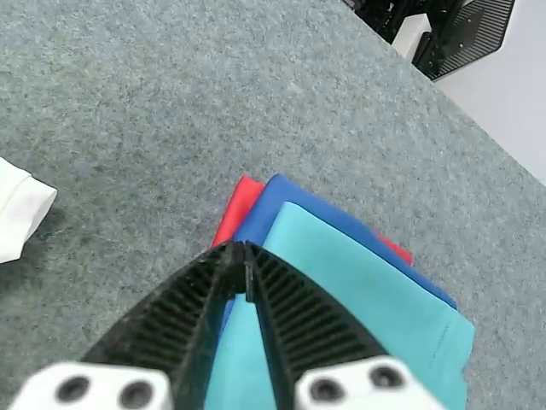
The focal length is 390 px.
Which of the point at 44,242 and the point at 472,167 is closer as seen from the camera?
the point at 44,242

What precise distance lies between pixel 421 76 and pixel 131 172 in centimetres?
30.7

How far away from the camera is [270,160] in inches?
13.15

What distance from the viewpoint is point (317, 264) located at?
260mm

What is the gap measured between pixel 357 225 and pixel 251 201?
0.08 m

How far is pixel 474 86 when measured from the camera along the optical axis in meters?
0.95

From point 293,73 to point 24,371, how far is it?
0.31m

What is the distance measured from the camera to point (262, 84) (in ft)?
1.11

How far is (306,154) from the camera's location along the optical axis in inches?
13.69

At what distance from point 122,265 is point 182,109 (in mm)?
129

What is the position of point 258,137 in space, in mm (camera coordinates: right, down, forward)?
(-8, -54, 332)

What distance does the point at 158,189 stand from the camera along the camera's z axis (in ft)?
0.98

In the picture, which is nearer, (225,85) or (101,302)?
(101,302)

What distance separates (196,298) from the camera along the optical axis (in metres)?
0.10

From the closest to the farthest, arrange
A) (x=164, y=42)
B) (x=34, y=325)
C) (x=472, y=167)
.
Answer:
(x=34, y=325)
(x=164, y=42)
(x=472, y=167)

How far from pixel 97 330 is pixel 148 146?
138 mm

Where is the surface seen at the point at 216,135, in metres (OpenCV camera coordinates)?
(-0.043, -0.054, 0.319)

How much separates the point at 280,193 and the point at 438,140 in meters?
0.21

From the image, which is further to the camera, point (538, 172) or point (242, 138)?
point (538, 172)

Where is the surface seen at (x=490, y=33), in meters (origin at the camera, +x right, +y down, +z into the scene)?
(0.564, -0.423, 0.985)

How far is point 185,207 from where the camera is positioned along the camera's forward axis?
11.94 inches

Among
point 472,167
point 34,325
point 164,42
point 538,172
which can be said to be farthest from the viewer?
point 538,172

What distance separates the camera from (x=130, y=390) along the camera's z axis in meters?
0.07
